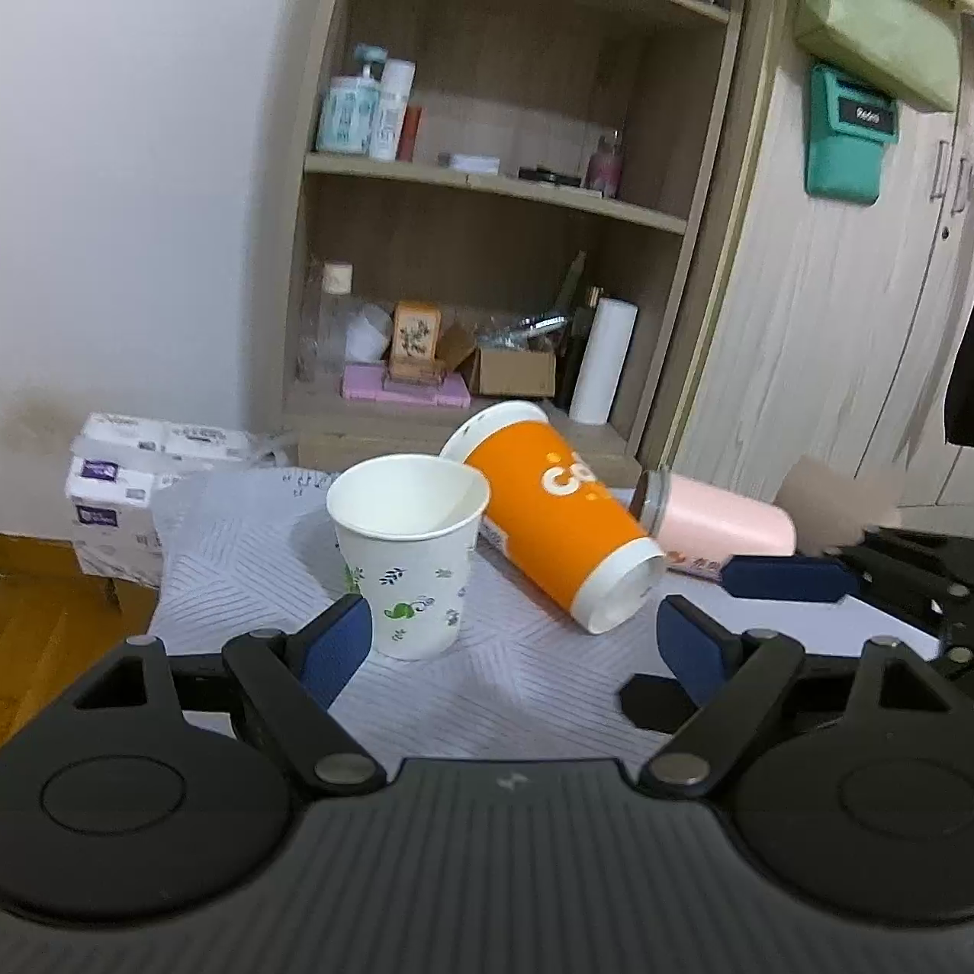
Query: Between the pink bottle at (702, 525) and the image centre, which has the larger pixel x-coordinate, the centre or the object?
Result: the object
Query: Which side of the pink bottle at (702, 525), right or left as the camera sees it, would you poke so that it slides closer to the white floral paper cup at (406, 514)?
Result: right
